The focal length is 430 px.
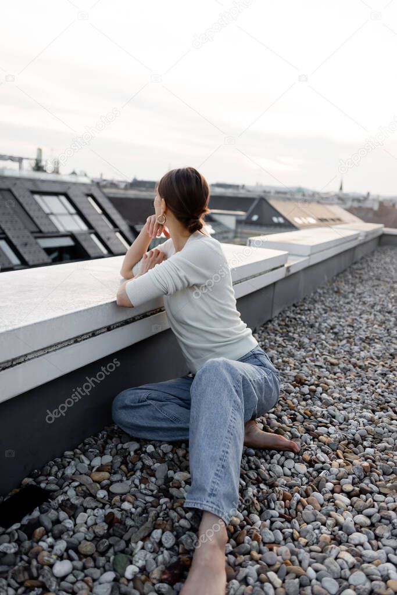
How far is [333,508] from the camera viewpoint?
172 cm

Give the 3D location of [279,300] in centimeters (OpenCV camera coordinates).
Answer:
(88, 3, 467)

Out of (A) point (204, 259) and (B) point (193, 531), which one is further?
(A) point (204, 259)

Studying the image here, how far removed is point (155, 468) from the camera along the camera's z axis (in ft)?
6.09

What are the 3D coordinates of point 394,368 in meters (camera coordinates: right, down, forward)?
(1.52, 0.55, 3.34)

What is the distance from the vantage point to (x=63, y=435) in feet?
6.16

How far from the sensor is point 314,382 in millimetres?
2959

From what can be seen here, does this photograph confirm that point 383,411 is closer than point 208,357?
No

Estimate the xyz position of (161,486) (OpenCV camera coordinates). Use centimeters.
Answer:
(-15, 77, 176)

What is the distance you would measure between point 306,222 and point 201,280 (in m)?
23.7

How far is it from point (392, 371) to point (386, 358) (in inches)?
11.6

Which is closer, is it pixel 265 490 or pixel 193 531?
pixel 193 531

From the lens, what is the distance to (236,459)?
4.99ft

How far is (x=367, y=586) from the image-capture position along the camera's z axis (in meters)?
1.32

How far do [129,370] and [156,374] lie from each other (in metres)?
0.29

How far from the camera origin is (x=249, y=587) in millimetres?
1310

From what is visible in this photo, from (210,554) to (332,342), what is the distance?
9.40ft

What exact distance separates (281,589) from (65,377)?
3.60ft

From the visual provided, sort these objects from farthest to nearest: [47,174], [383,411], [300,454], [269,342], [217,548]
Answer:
[47,174] > [269,342] > [383,411] > [300,454] > [217,548]

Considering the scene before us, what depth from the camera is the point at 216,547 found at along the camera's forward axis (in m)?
1.32

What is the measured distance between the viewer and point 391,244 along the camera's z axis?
13125 millimetres

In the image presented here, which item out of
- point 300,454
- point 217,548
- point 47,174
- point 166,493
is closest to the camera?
point 217,548

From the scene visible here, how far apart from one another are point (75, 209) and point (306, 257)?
1710 centimetres
